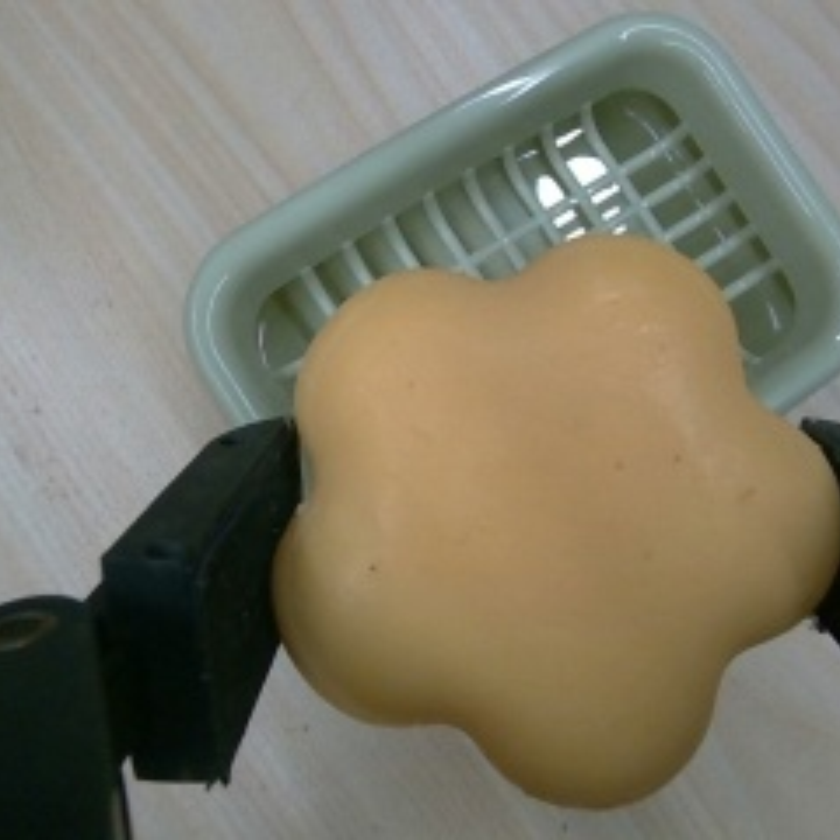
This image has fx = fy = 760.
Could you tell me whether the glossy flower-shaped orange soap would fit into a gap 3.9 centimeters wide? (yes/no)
No.
